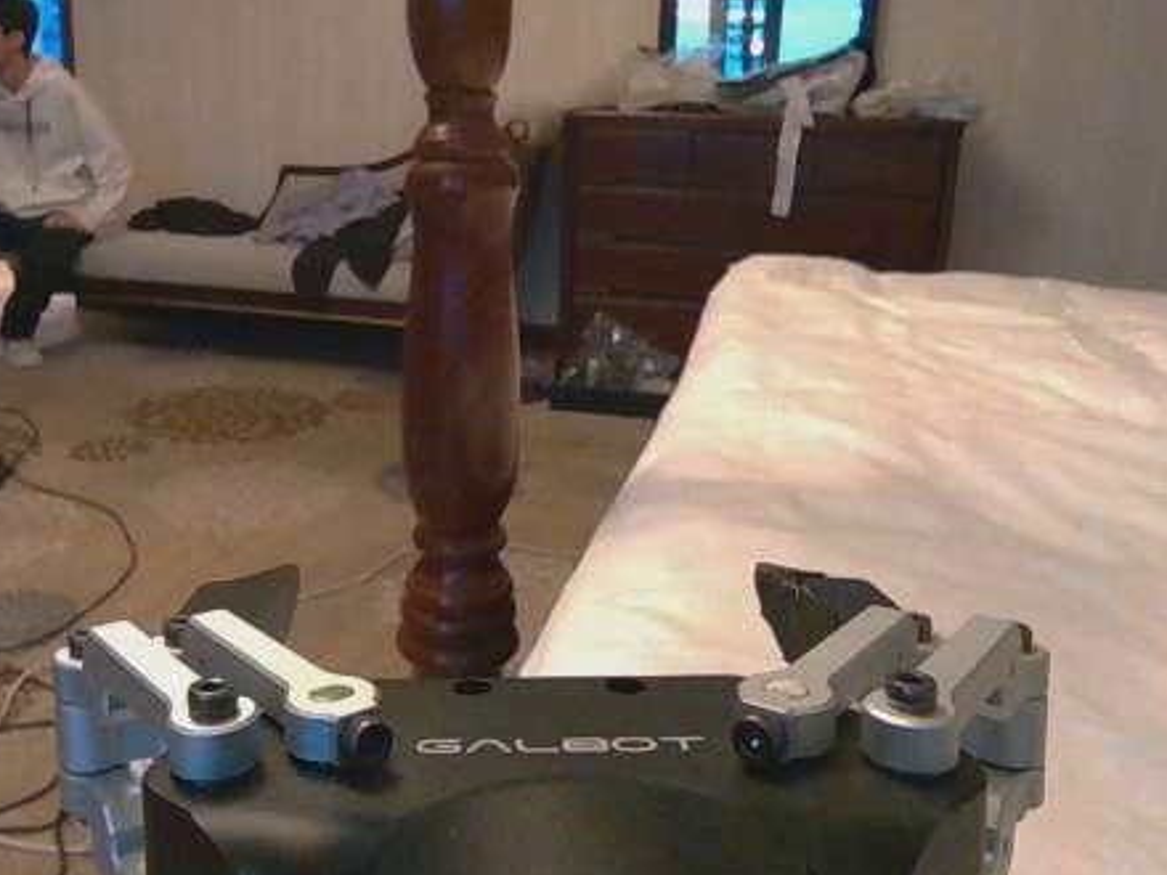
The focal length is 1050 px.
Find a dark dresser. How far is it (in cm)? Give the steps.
Pixel: (664, 189)
Endpoints: (564, 229), (948, 235)
Apparent size = sqrt((948 - 564)^2 + (235 - 229)^2) = 384 px
Real size: about 115.4 cm
Distance from the camera = focal length * real size / apparent size = 1050 * 115.4 / 384 = 315.5 cm
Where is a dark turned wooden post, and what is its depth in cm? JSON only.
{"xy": [462, 332], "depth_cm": 81.1}
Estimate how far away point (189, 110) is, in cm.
421.5
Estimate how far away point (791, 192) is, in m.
3.128
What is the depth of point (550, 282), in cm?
390.1
